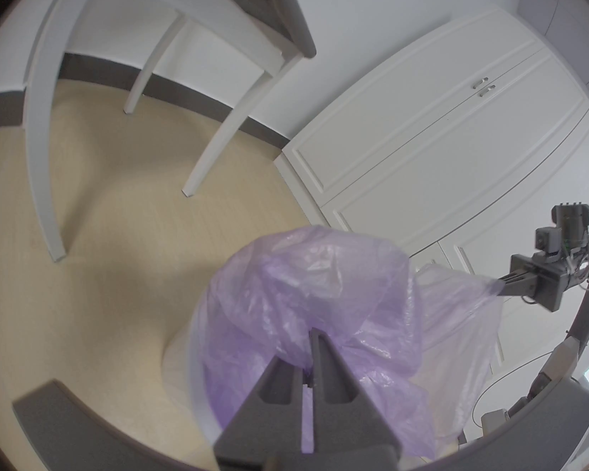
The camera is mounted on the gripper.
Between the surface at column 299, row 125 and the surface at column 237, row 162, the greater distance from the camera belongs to the surface at column 299, row 125.
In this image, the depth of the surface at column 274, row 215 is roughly 28.0 in.
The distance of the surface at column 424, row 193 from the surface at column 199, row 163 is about 30.5 in.
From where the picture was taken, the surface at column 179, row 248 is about 14.2 in away.
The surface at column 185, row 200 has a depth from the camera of 17.2 in.
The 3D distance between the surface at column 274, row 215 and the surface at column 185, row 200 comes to 13.5 in.
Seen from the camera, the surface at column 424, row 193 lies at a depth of 24.6 in.
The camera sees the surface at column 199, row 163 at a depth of 15.5 in.
